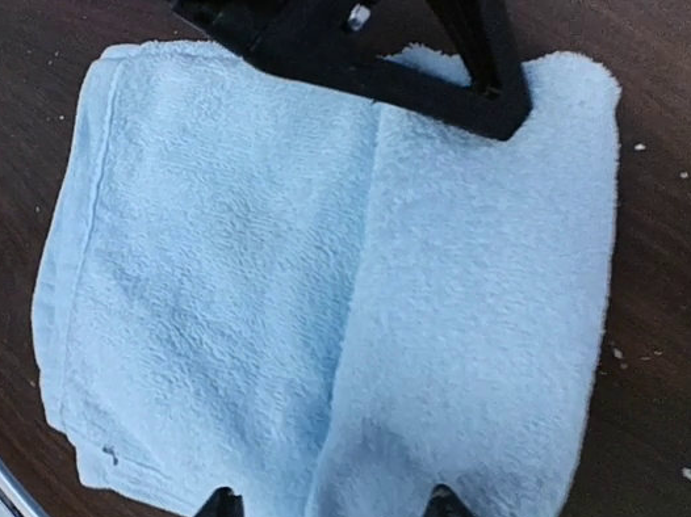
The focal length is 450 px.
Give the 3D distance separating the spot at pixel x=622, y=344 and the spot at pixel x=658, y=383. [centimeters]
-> 2.2 centimeters.
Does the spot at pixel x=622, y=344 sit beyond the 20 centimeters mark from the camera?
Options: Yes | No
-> No
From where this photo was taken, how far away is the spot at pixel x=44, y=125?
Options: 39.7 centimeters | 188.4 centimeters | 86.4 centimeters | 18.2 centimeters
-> 18.2 centimeters
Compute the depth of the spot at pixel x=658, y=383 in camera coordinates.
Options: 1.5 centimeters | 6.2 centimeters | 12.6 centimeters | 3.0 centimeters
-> 12.6 centimeters
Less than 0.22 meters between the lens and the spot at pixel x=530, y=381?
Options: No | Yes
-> Yes
